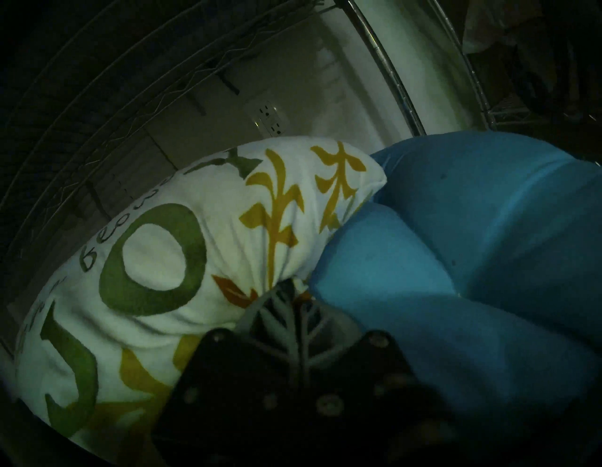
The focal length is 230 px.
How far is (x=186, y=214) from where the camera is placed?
0.337 feet

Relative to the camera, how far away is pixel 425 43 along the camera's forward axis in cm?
46.8

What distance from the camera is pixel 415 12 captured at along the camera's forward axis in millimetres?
442

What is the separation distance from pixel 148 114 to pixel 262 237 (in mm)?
383

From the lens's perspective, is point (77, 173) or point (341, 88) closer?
point (77, 173)

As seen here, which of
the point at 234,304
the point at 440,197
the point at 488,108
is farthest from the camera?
the point at 488,108

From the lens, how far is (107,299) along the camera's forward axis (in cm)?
8.6

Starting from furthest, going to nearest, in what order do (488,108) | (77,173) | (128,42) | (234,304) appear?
(488,108), (77,173), (128,42), (234,304)

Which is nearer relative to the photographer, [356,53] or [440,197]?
[440,197]

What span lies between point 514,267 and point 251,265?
0.124 metres

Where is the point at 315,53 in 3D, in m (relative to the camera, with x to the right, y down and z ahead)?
(0.037, -0.359, 0.437)

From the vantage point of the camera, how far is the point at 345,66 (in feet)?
1.496

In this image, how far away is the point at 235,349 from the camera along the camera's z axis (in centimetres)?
7.1

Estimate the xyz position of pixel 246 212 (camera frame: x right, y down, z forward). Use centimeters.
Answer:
(-2.4, -0.7, 10.5)

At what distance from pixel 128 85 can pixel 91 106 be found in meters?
0.053

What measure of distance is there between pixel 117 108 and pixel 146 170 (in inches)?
8.42

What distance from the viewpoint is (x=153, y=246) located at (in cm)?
9.7

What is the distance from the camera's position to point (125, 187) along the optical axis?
46.3 centimetres

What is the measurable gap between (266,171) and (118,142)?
0.398 metres

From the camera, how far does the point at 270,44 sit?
41.3 cm

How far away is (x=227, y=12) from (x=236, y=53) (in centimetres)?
11.7

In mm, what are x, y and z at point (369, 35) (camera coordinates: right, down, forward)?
(123, -330, 346)

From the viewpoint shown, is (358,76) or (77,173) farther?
(358,76)
